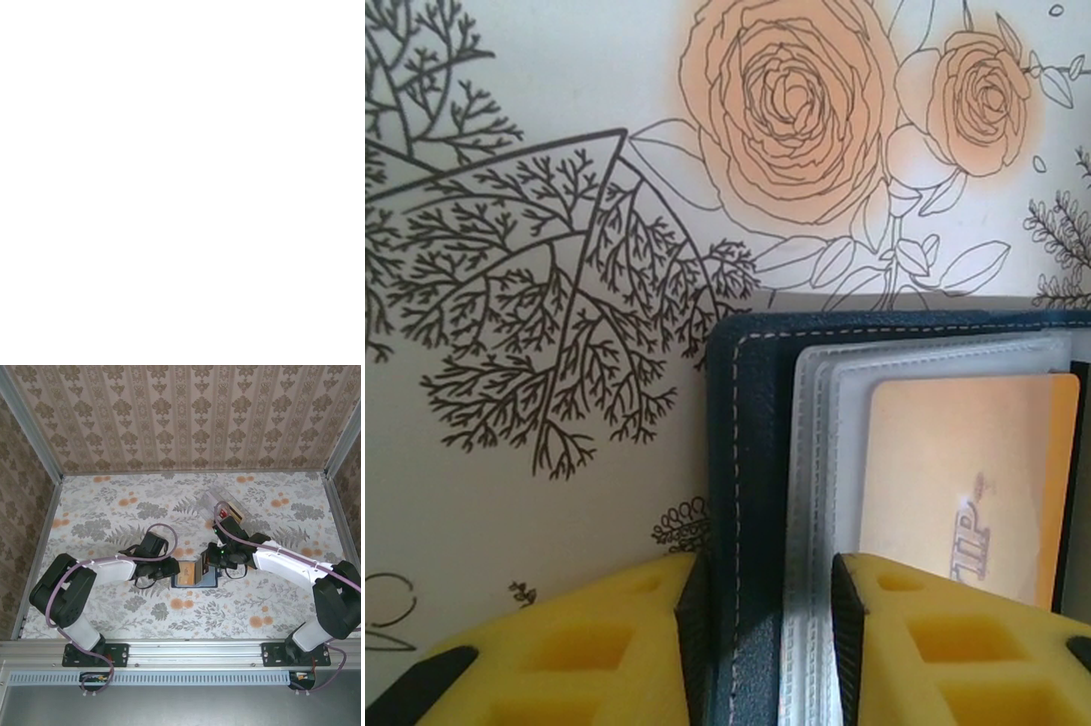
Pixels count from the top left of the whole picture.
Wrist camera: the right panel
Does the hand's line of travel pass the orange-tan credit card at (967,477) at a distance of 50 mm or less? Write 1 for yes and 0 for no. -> 1
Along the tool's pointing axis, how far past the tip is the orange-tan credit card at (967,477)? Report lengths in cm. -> 1.6
